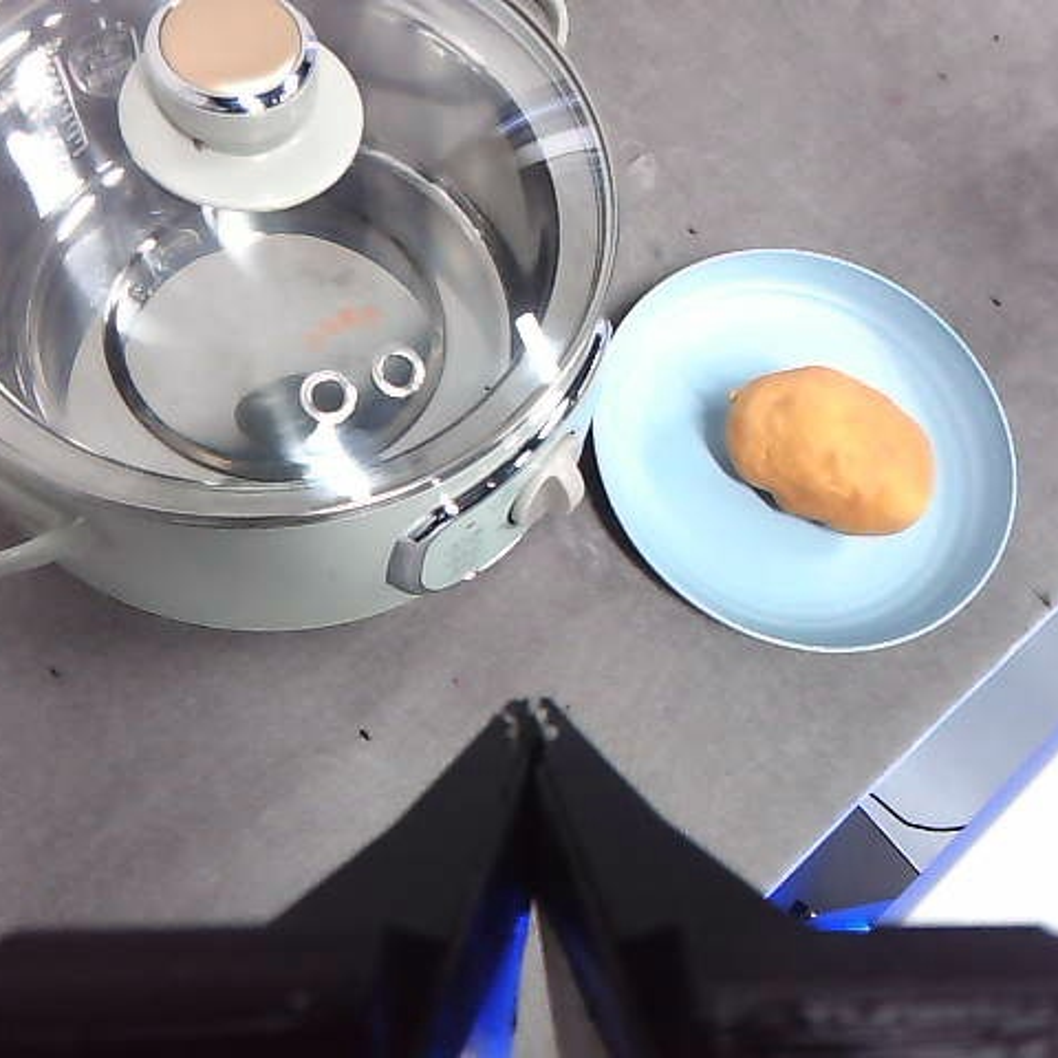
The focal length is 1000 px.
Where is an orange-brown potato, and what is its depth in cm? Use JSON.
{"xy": [827, 450], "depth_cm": 42.5}
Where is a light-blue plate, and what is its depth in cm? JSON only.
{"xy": [677, 417], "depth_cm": 47.0}
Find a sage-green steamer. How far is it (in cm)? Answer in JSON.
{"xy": [225, 563], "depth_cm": 31.8}
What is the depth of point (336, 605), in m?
0.36
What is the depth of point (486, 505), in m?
0.33
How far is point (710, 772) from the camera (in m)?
0.42
